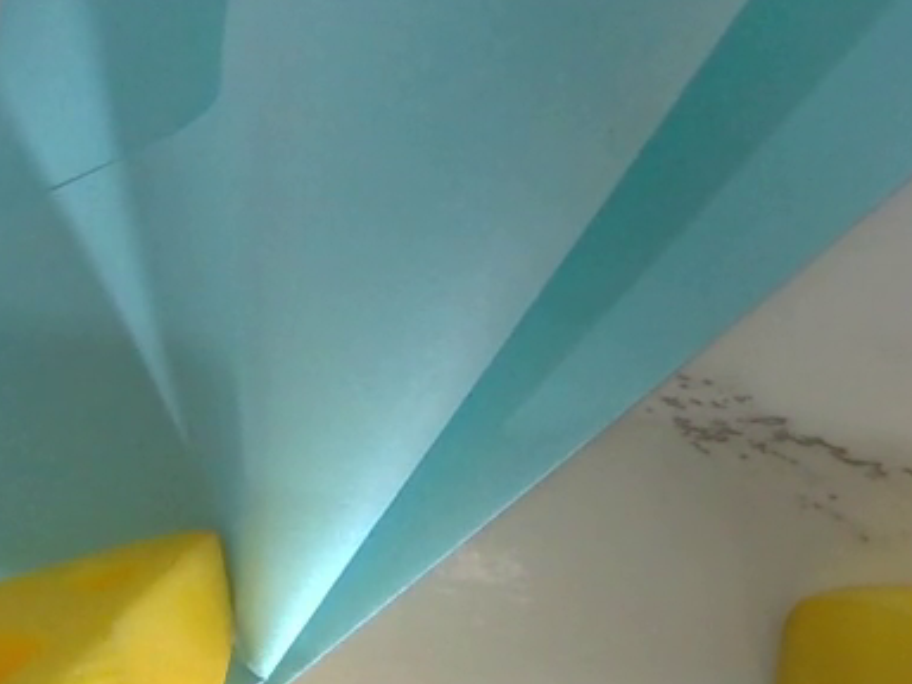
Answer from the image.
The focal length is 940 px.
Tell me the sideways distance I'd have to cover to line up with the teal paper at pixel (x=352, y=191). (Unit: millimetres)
15 millimetres left

